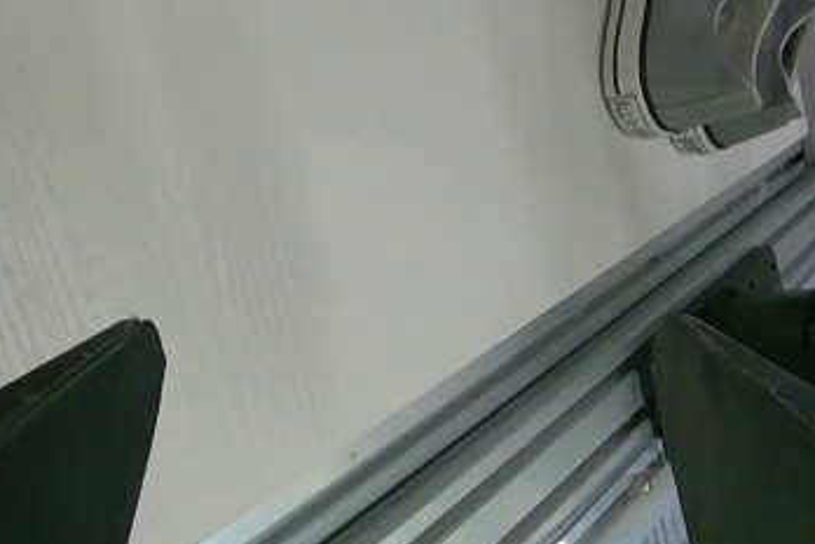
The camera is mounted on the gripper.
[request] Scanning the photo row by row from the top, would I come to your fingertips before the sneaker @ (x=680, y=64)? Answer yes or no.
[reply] No.
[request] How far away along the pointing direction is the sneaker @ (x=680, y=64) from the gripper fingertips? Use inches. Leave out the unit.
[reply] 12.0
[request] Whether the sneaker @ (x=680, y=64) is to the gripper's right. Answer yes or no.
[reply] Yes.
